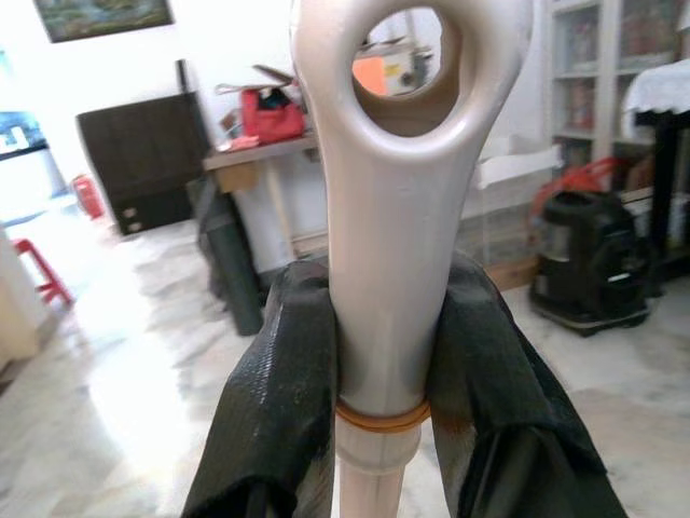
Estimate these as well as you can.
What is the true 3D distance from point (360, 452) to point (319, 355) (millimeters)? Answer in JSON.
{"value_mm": 44}
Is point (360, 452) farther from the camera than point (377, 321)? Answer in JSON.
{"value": true}
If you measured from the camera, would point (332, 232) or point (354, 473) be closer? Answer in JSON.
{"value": "point (332, 232)"}
